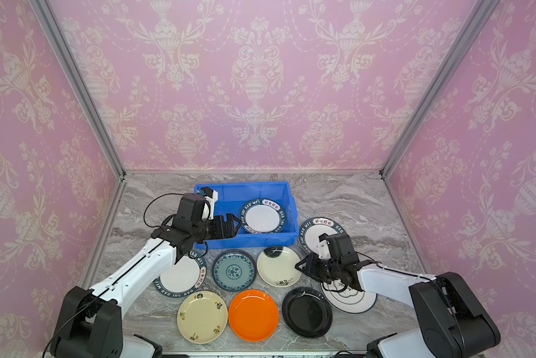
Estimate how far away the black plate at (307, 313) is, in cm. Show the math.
Edge pixels: (281, 313), (333, 313)
Real size ≈ 15.5 cm
Apparent size = 333 - 281 = 52 px
Focal length ≈ 280 px
Depth = focal length * real size / apparent size = 280 * 15.5 / 52 = 83.5 cm
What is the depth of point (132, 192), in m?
1.173
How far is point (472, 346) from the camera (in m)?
0.434
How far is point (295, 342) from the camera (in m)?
0.800
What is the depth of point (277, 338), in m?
0.809
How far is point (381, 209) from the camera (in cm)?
111.2
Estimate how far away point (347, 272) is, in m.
0.698
